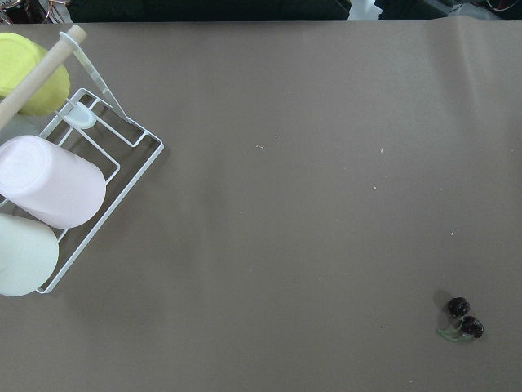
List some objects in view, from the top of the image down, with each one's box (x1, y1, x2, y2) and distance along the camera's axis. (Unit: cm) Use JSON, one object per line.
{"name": "white wire cup rack", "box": [0, 32, 164, 294], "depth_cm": 49.2}
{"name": "yellow plastic cup", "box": [0, 33, 70, 115], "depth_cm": 34.1}
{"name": "white plastic cup", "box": [0, 136, 106, 229], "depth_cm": 33.5}
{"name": "white plastic cup", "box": [0, 214, 59, 296], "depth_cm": 33.8}
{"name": "dark cherry", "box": [447, 297, 470, 318], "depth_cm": 46.3}
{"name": "dark cherry", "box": [461, 316, 484, 338], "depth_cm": 46.1}

